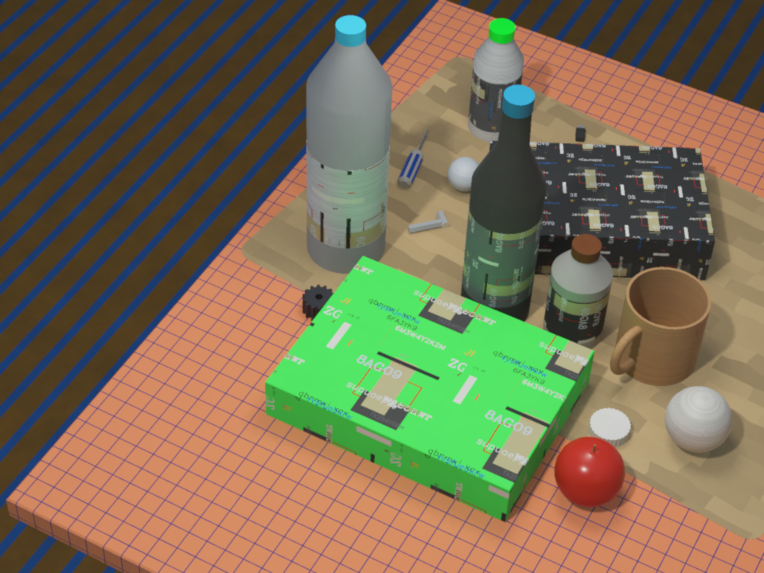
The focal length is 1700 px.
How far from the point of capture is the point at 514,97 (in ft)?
5.338

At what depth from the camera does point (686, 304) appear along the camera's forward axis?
1.794 m

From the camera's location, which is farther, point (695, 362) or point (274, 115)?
point (274, 115)

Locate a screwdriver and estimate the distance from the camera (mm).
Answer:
(411, 165), 1973 mm

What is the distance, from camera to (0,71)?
10.740 feet

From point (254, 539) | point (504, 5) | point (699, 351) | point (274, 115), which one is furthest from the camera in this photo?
point (504, 5)

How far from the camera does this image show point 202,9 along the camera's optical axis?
3.422 metres

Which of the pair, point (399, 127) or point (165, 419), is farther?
point (399, 127)

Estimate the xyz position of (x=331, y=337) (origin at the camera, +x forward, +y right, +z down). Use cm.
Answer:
(174.2, -5.2, 5.2)

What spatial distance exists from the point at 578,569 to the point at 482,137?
61.1cm

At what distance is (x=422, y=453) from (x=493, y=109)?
51.6cm

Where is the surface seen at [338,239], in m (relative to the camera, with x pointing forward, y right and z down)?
(1.839, -0.047, -0.050)

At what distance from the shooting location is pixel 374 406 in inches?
66.21

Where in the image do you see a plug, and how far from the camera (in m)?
[580,134], 2.037 m

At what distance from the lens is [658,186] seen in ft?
6.220

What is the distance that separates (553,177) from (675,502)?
41.4cm

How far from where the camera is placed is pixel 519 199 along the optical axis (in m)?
1.685

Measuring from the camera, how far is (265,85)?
3268mm

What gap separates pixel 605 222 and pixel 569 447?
311 mm
